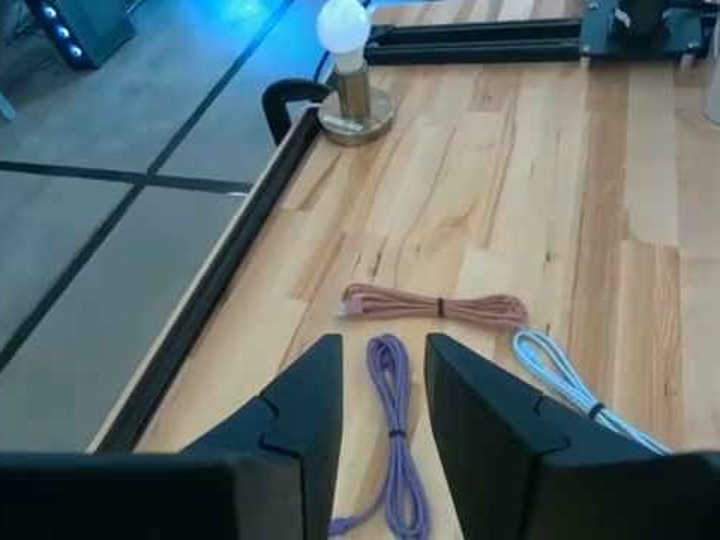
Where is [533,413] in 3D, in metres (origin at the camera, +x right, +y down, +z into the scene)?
(0.025, 0.020, 0.070)

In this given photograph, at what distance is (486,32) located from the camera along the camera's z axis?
685mm

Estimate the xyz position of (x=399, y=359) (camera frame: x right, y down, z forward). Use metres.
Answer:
(0.032, 0.073, 0.396)

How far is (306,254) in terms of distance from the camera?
1.668ft

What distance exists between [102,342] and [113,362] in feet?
0.363

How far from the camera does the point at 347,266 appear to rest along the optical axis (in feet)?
1.603

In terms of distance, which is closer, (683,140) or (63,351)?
(683,140)

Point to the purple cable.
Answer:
[393, 420]

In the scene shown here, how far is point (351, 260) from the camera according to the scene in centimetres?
49.1

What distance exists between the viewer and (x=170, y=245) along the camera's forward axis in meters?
1.893

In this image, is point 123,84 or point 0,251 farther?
point 123,84

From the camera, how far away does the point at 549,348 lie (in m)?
0.389

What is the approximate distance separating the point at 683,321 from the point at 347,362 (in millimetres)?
268

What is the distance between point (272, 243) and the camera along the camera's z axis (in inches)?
20.80

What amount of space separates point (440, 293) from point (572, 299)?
110 mm

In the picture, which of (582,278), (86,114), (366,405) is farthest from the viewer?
(86,114)

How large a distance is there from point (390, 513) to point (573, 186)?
0.356 meters

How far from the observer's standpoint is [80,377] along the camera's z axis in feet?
5.124
